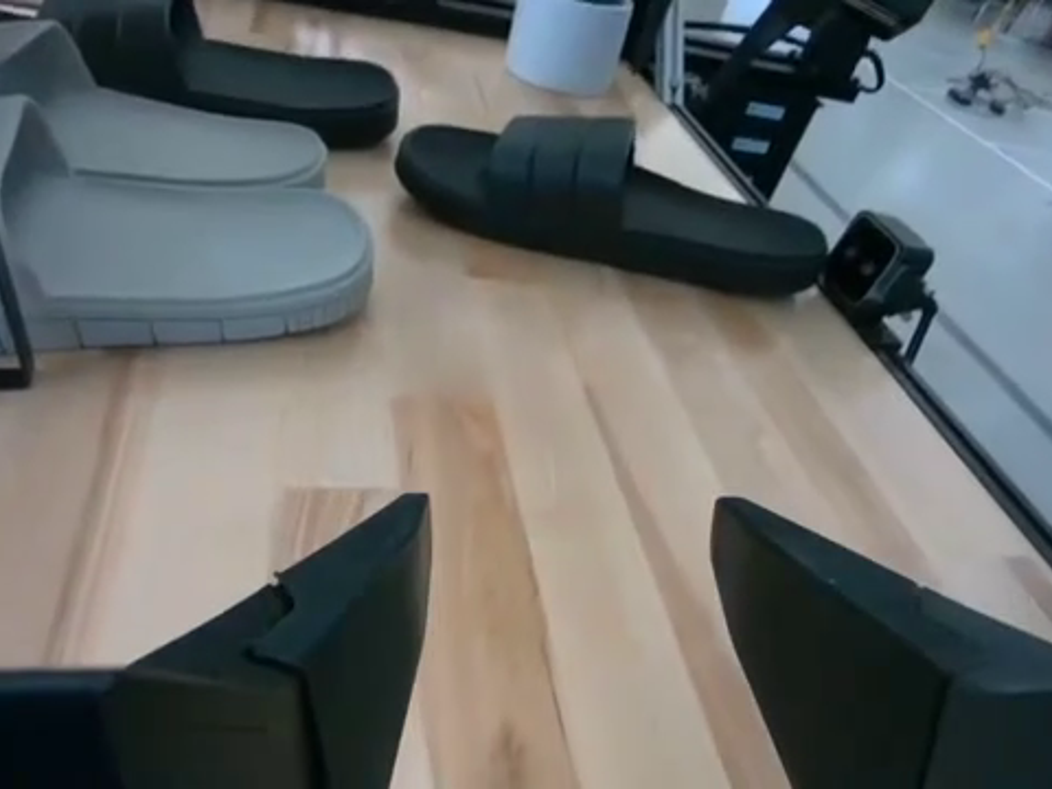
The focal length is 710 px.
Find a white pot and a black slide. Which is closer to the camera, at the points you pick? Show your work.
White pot: at (575, 62), depth ≈ 57.0 cm
Black slide: at (540, 187), depth ≈ 35.9 cm
Compare the depths: 35.9 < 57.0
Closer to the camera: black slide
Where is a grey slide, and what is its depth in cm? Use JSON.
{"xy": [156, 264], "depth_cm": 28.5}
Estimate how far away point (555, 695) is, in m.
0.198
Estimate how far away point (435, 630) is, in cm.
20.5
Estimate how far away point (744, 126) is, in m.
0.694
